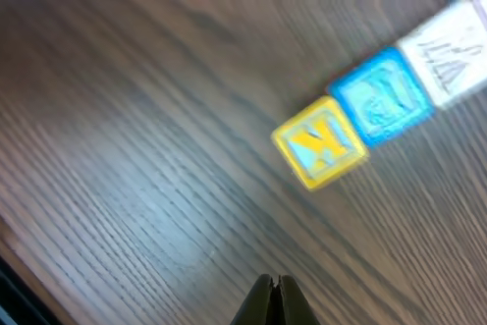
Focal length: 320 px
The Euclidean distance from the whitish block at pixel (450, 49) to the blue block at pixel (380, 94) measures 3 cm.
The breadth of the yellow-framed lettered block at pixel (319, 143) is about 3 cm.
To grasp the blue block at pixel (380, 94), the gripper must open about 3 cm.
